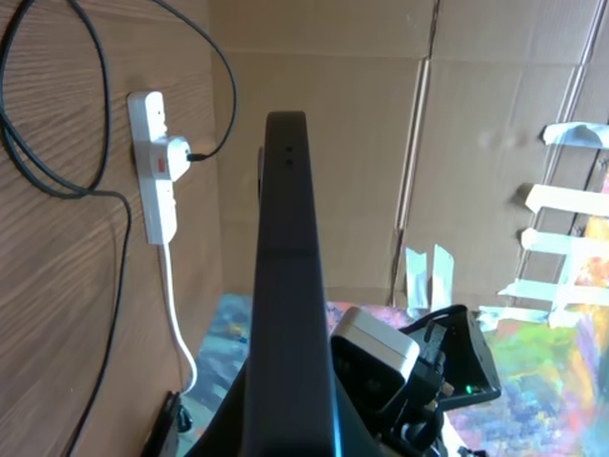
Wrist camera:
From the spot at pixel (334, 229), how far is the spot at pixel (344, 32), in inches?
17.0 in
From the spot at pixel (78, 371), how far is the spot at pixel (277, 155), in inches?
16.2 in
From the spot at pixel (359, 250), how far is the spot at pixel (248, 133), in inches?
15.2 in
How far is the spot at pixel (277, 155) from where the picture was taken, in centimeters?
11.4 cm
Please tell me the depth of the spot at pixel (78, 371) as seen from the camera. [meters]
0.416 m
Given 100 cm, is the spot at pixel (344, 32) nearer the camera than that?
yes
